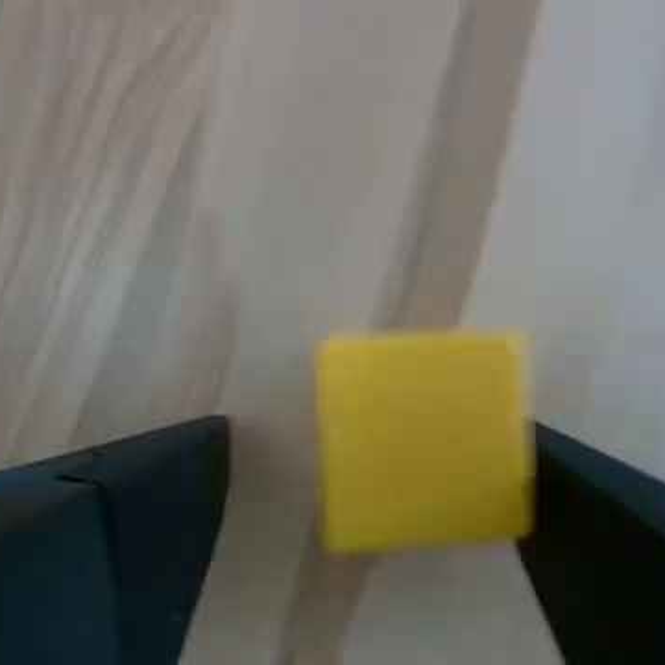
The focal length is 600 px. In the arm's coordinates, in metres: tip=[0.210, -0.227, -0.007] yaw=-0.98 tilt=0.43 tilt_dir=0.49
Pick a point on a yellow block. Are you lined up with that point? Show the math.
Yellow block: at (420, 394)
Where the gripper would land: (360, 443)
Gap right in the image ≈ 0.005 m
Gap up in the image ≈ 0.010 m
Image right, in the arm's axes = (cos(yaw), sin(yaw)) = (cos(-0.98), sin(-0.98)) = (0.557, -0.830)
Image up, in the arm's axes = (-sin(yaw), cos(yaw)) = (0.830, 0.557)
Move = gap right · image right + gap up · image up = 0.005 · (0.557, -0.830) + 0.010 · (0.830, 0.557) = (0.011, 0.001) m
Goal = tip + move = (0.210, -0.227) + (0.011, 0.001) = (0.221, -0.226) m
Length of the move = √(0.011² + 0.001²) = 0.011 m
Lined up (within 0.02 m)? 0.011 < 0.02, so yes
